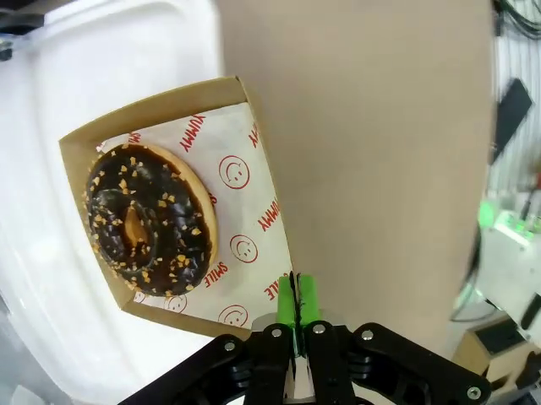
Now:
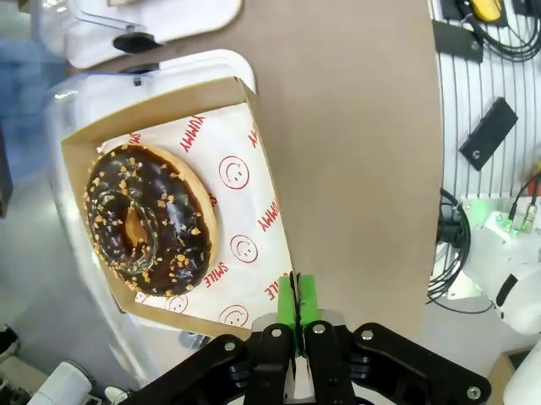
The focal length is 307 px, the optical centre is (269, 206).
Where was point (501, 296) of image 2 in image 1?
[527, 318]
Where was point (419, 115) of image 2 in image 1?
[469, 99]
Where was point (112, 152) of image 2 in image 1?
moved
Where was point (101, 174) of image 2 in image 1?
moved
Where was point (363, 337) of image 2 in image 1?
on the gripper
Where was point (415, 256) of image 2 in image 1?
[441, 287]
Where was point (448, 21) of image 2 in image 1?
out of view
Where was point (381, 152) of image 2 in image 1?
[419, 152]
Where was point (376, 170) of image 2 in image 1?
[410, 179]
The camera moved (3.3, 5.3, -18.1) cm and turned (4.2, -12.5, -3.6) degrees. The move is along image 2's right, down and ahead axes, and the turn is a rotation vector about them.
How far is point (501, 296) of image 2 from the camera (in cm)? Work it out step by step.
Same point in image 1: (527, 318)
Lens distortion: too large to triangulate
Depth ≈ 39.0 cm
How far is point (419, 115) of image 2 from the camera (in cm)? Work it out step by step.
Same point in image 1: (469, 99)
Lens distortion: too large to triangulate
Depth ≈ 37.1 cm
